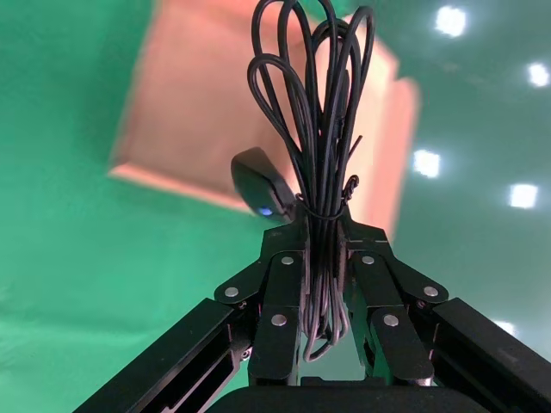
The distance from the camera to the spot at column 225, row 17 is four hundred twenty-six millimetres.
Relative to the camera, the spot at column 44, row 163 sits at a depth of three hundred sixty-four millimetres.
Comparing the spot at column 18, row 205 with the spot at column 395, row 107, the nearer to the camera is the spot at column 18, row 205.
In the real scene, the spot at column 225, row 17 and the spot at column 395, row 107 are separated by two hundred seventy millimetres, point to point.
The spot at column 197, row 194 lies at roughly four hundred twenty-one millimetres from the camera.
